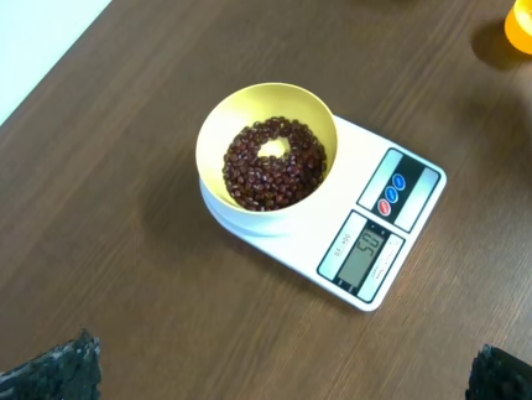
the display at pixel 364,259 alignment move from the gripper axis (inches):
right 2.5; down 4.5
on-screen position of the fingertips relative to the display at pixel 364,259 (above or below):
below
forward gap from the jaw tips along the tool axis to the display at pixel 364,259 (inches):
9.3
